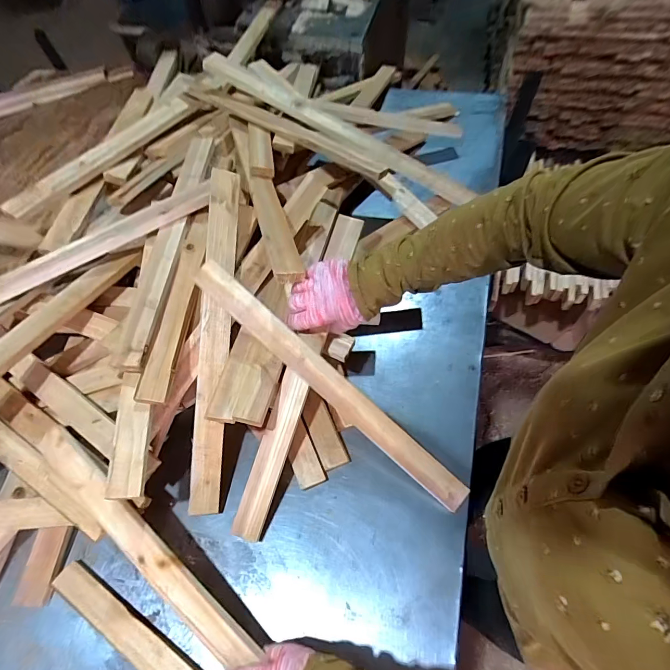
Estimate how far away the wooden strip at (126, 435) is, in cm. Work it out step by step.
Endpoints: (139, 373), (122, 499)
Real size ≈ 15.8 cm
Apparent size = √((139 - 122)² + (499 - 373)²) = 127 px
Focal length ≈ 390 px
Depth = focal length · real size / apparent size = 390 · 15.8 / 127 = 48.5 cm
